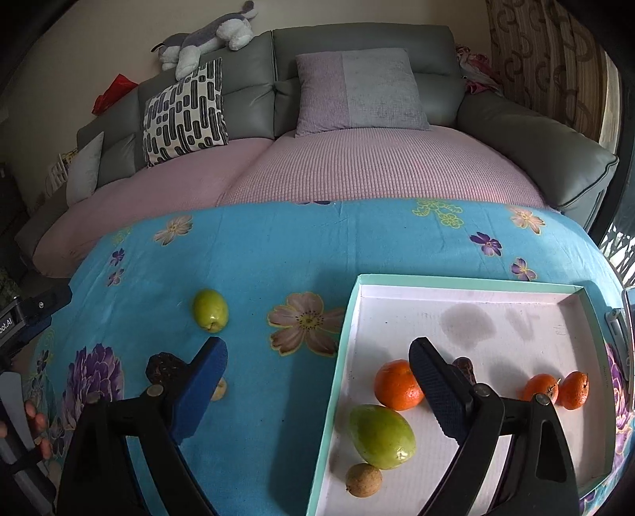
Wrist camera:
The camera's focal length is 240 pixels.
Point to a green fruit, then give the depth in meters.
[210, 310], 0.218 m
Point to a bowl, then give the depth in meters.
Not in this picture.
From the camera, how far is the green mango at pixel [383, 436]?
Approximately 0.118 m.
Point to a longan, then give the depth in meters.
[363, 480], 0.109 m
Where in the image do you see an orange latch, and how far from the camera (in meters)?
No orange latch in view.
